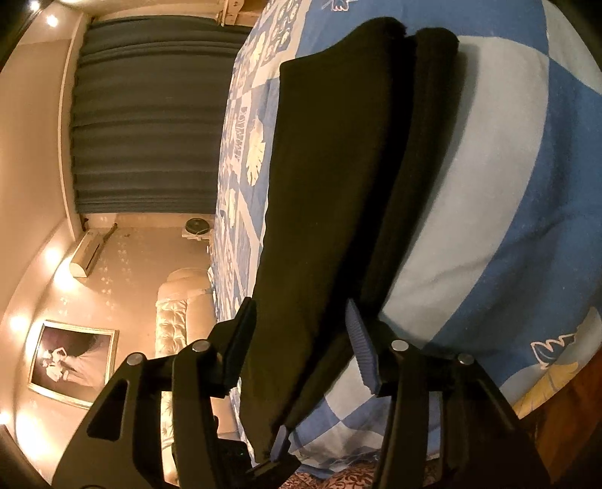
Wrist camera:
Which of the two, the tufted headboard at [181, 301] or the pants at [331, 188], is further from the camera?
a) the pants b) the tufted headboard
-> b)
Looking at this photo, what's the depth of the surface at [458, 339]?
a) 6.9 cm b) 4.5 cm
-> a)
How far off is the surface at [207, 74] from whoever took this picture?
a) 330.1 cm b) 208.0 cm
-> b)
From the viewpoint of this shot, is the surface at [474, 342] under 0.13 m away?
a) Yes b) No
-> a)
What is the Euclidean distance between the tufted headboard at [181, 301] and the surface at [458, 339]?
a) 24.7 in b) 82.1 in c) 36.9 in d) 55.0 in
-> b)
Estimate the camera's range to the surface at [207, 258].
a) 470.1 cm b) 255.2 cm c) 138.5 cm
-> b)
